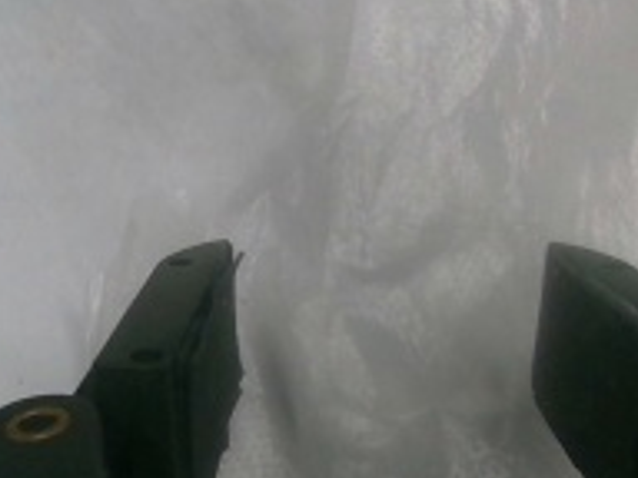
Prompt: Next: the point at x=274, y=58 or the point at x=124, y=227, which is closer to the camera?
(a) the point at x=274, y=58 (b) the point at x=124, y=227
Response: b

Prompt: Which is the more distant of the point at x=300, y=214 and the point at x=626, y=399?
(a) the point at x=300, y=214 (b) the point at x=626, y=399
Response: a

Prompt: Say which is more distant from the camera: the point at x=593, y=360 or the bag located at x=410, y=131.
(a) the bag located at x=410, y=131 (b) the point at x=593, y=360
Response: a

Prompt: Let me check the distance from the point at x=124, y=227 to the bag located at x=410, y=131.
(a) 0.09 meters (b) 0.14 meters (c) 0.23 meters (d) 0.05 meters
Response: d

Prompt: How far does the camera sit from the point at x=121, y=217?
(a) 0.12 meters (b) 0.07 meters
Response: a

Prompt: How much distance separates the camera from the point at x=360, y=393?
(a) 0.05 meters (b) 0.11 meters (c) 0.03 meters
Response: b

